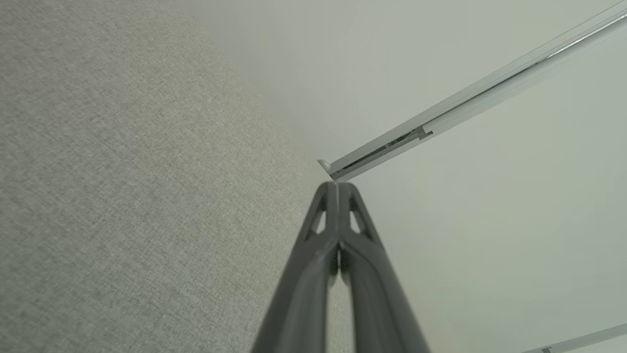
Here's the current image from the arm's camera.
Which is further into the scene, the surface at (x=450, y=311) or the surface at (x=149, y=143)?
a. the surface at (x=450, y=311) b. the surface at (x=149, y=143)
a
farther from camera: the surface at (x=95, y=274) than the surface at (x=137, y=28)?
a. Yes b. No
b
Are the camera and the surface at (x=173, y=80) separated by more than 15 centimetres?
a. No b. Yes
b
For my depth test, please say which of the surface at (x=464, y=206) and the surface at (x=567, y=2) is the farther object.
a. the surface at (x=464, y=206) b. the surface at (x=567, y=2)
a
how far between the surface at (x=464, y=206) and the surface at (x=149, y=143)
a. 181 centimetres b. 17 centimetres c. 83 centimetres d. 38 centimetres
c
